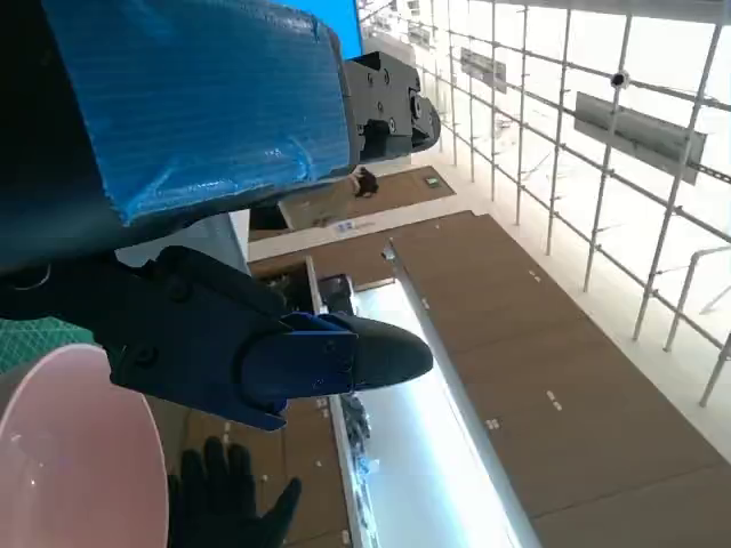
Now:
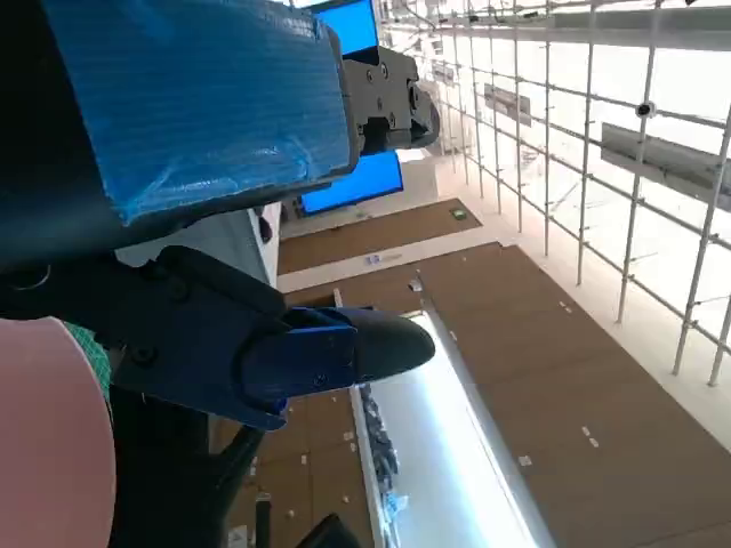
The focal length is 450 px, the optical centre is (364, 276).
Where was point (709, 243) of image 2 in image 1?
[673, 215]
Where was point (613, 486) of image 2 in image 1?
[575, 447]
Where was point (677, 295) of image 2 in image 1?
[641, 264]
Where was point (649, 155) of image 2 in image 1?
[621, 126]
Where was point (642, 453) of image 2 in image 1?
[602, 415]
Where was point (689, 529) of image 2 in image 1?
[640, 483]
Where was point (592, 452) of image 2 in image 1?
[555, 416]
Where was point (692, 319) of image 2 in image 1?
[653, 288]
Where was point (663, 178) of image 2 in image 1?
[633, 150]
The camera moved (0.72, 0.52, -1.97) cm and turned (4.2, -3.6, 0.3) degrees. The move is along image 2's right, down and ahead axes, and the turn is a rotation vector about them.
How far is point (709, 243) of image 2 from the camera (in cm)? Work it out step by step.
In image 1: (673, 215)
Lens distortion: small
Without the rotation = (673, 215) rotated by (-4.2, 3.6, -0.3) degrees = (714, 245)
Parallax in x = 714 − 709 = 5 px, too small to triangulate
Estimated depth ≈ 243.7 cm
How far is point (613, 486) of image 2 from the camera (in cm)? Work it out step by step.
In image 1: (575, 447)
Lens distortion: small
Without the rotation = (575, 447) rotated by (-4.2, 3.6, -0.3) degrees = (619, 491)
Parallax in x = 619 − 613 = 6 px, too small to triangulate
Estimated depth ≈ 188.5 cm
